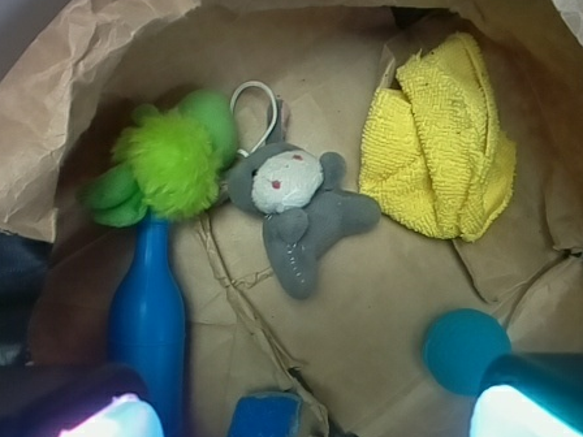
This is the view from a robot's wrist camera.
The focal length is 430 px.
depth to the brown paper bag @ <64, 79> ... 11.9 centimeters.
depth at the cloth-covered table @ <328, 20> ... Cloth-covered table not found.
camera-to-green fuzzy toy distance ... 16.1 centimeters.
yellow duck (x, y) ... No yellow duck visible.
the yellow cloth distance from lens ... 18.4 centimeters.
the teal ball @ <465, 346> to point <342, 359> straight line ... 6.0 centimeters.
